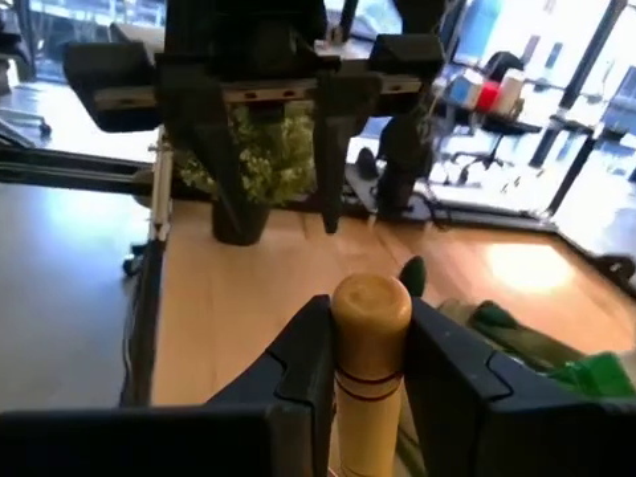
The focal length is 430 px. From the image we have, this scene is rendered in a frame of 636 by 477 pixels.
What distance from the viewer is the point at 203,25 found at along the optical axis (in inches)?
7.99

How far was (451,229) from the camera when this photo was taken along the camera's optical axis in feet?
2.454

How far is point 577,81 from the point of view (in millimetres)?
4081

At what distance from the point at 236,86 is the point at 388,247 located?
1.519ft

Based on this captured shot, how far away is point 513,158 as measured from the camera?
4106 mm

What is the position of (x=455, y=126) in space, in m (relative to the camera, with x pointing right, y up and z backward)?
(1.092, 0.889, -3.379)

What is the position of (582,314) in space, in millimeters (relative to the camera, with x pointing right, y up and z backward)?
(383, -110, -605)

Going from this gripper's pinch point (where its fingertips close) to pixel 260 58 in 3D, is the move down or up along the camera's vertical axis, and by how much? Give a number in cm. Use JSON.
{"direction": "up", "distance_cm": 10.5}

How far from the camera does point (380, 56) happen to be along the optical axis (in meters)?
0.220

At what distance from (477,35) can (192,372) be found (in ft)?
13.367

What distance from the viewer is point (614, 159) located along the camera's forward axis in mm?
4394

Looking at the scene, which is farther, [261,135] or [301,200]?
[301,200]

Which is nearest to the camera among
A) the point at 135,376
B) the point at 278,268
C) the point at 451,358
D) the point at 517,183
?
the point at 451,358

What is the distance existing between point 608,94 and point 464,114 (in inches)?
84.76

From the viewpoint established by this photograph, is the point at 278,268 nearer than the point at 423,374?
No

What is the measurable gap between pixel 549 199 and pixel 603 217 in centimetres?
56.4

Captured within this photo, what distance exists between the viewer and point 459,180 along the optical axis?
3.693m

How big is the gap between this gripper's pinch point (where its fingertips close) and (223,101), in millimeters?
130

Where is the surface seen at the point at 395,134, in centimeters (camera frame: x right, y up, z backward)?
(11.9, 15.9, -65.4)

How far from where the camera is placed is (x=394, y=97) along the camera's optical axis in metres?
0.247

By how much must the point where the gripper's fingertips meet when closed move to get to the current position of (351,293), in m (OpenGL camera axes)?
(-0.007, 0.007, 0.018)

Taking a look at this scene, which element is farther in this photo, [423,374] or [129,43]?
[129,43]

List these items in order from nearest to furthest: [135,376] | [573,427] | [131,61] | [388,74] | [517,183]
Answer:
[573,427] < [131,61] < [388,74] < [135,376] < [517,183]

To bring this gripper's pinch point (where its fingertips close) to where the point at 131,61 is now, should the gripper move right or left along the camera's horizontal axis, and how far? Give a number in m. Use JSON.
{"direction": "left", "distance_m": 0.098}

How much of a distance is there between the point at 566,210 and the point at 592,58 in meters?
1.561

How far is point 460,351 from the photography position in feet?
0.239

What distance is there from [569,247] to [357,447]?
84.4cm
